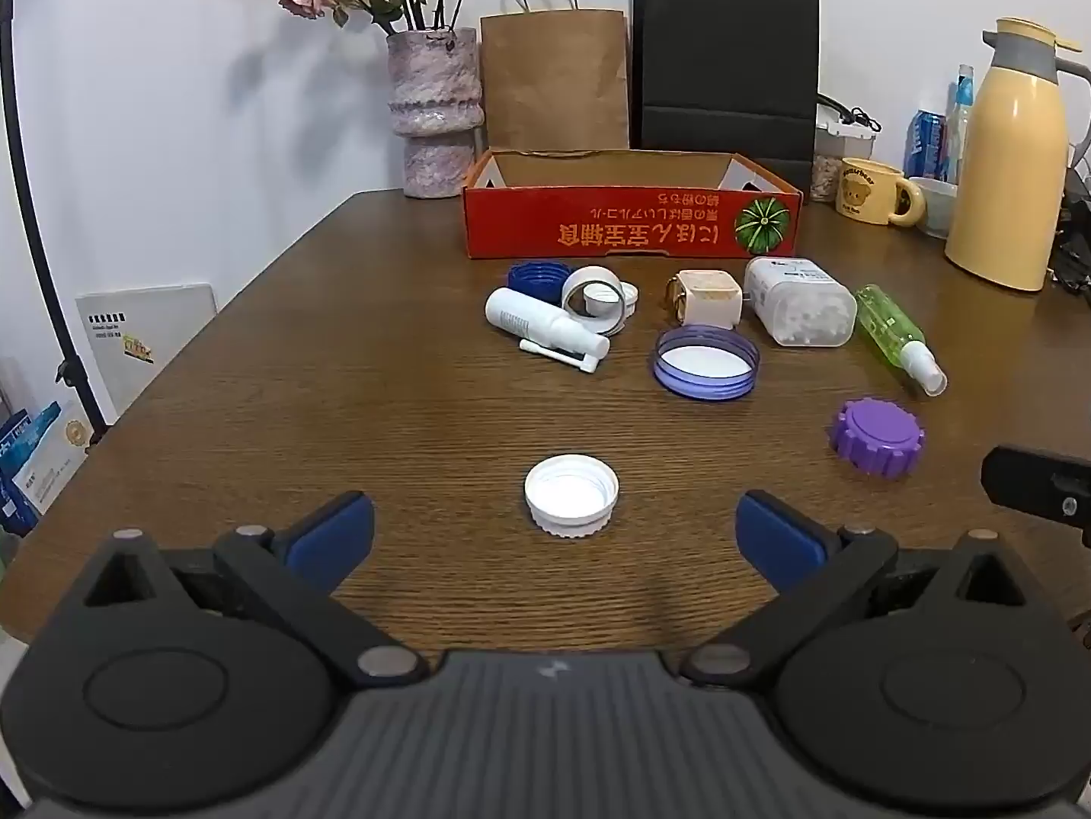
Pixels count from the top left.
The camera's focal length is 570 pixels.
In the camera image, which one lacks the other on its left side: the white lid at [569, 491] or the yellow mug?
the white lid
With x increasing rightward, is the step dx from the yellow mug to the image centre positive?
no
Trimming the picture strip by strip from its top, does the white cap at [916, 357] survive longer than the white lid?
no
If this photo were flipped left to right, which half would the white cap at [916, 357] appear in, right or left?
left
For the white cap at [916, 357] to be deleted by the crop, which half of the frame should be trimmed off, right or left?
right
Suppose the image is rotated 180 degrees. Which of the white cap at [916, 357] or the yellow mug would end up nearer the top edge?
the white cap
